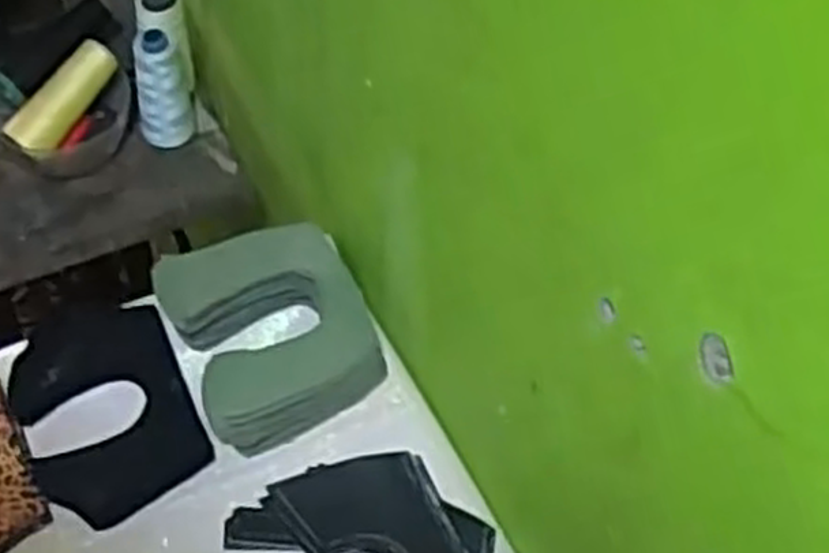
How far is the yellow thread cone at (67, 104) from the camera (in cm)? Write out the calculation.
Endpoints: (110, 50), (20, 147)
True size ≈ 11.2 cm
Size in the image = √((110 − 20)² + (147 − 50)²) = 132 px
Focal length ≈ 1090 px
Distance from the camera = focal length × true size ÷ size in the image = 1090 × 11.2 ÷ 132 = 92.5 cm
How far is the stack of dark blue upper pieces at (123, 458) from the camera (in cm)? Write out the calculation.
Endpoints: (59, 314), (140, 509)
True size ≈ 15.5 cm
Size in the image = √((140 − 59)² + (509 − 314)²) = 211 px
Distance from the camera = focal length × true size ÷ size in the image = 1090 × 15.5 ÷ 211 = 80.1 cm
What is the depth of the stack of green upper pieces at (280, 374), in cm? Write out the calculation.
Endpoints: (233, 237), (314, 427)
True size ≈ 15.3 cm
Size in the image = √((314 − 233)² + (427 − 237)²) = 207 px
Distance from the camera = focal length × true size ÷ size in the image = 1090 × 15.3 ÷ 207 = 80.6 cm
